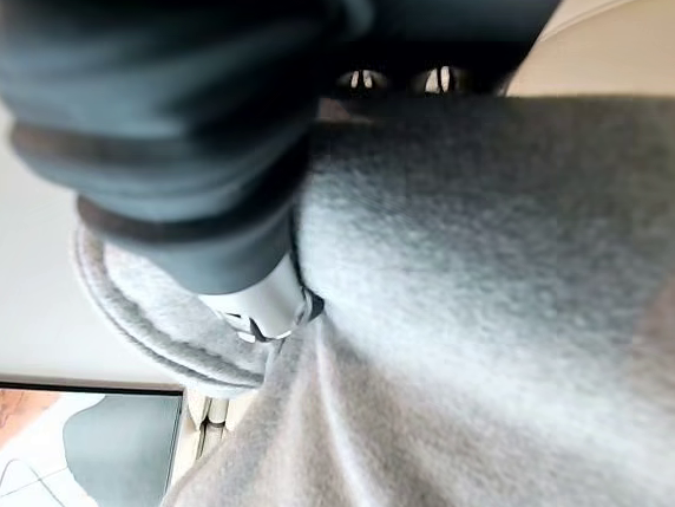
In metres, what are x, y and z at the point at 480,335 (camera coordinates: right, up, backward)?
(0.028, -0.016, -0.075)

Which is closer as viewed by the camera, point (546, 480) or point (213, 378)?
point (546, 480)

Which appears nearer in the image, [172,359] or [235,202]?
[235,202]

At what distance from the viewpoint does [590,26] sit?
0.432 metres

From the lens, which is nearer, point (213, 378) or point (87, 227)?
point (87, 227)

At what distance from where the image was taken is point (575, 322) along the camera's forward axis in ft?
0.231

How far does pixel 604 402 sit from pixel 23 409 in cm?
126.0

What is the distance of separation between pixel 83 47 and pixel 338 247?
53 millimetres

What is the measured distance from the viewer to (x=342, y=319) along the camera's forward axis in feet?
0.302

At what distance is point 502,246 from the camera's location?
69mm

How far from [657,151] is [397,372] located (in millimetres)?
60

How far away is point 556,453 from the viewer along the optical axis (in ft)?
0.246

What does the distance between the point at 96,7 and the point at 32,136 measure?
3.4 cm

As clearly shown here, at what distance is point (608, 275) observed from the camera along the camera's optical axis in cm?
6.6

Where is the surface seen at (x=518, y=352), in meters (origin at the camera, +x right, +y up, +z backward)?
(0.035, -0.019, -0.073)

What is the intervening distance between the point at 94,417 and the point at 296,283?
1.159 metres

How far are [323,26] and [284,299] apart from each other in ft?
0.185

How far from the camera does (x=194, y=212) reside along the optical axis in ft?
0.214

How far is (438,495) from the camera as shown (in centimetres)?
7.7

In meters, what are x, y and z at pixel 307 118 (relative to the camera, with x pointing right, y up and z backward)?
(-0.006, 0.025, -0.069)

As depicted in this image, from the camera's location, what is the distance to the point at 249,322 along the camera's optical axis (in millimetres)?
91
